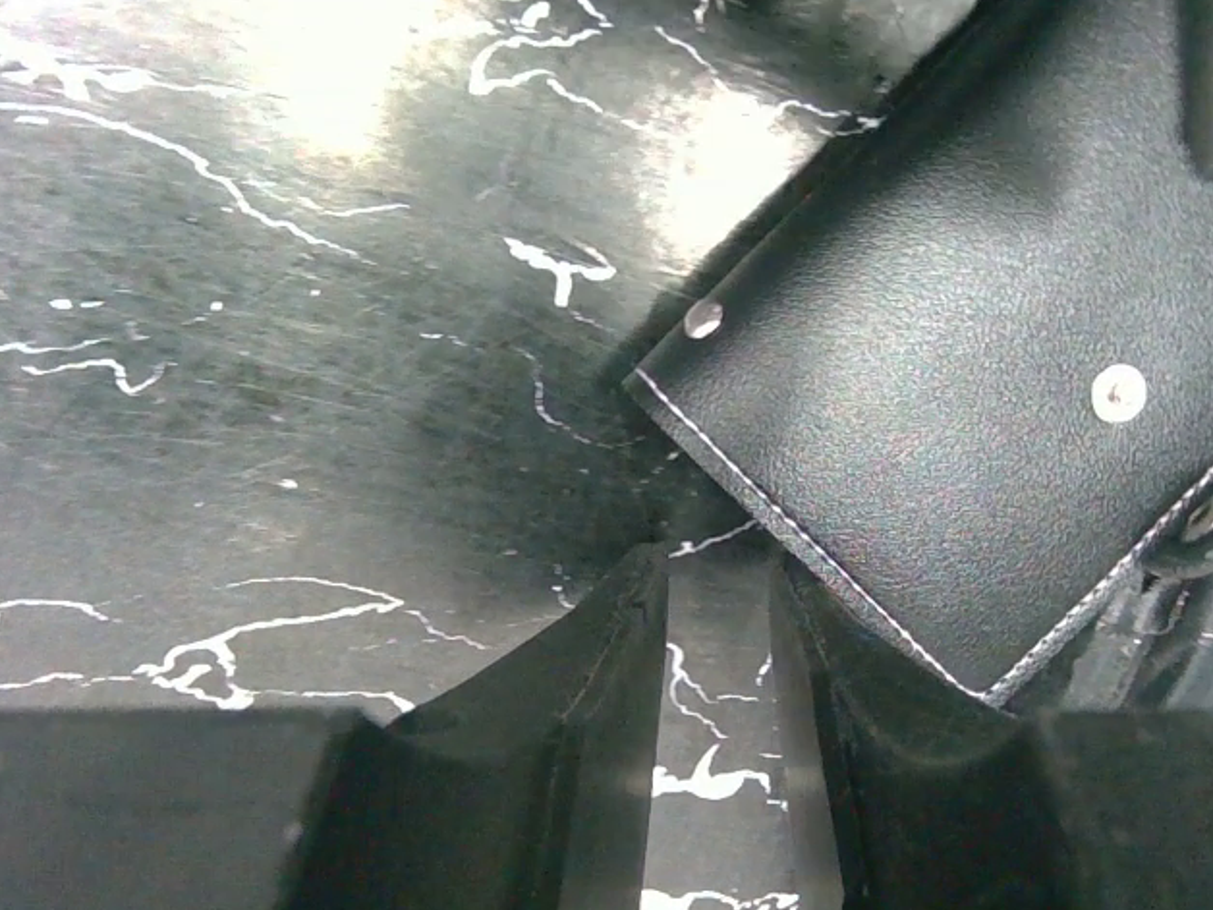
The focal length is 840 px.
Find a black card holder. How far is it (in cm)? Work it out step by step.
Location: (1011, 269)
Opposite edges: (859, 155), (1204, 487)
Size in pixels = sqrt((1204 - 859)^2 + (487 - 155)^2) = 479 px
Real size: about 7.6 cm
Distance = focal length * real size / size in pixels = 840 * 7.6 / 479 = 13.3 cm
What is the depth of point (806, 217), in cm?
12.8
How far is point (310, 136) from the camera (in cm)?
11.5
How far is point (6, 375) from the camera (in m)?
0.116
